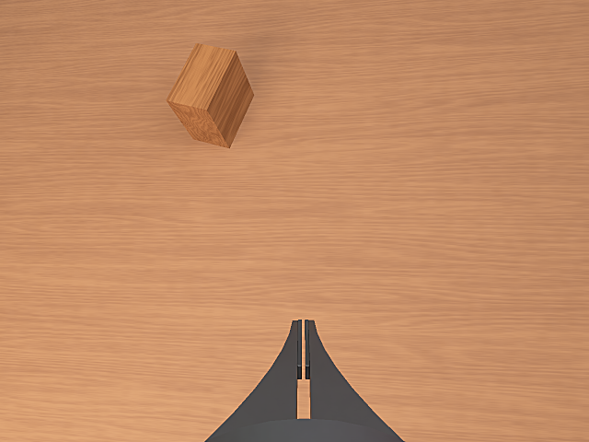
1. Is the distance from the camera to the block at (212, 95) smaller than the distance from the camera to the spot at (279, 45)? True or false?
True.
2. Give me the range from the camera to the spot at (115, 348). In millimeters, please. Leave out the unit.
416
3. What's the camera depth reading for the spot at (502, 374), in millimeters? Leave out the unit.
354
4. Depth estimate for the spot at (522, 133), please. In millimeters, please. Leave out the unit.
422
5. How far into the scene is the spot at (76, 158), counting from the camera, in millimeters? Leave out the unit.
499
6. i need the depth for the spot at (90, 398)
In millimeters, please. Leave out the unit.
404
